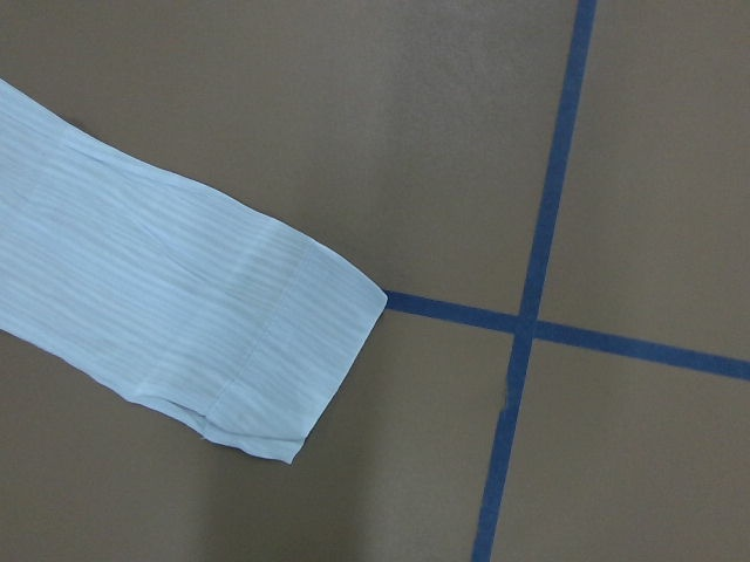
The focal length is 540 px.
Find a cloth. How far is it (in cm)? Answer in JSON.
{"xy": [225, 322], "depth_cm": 29.2}
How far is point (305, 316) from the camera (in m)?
0.29
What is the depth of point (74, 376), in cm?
29.8
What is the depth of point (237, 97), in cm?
29.9
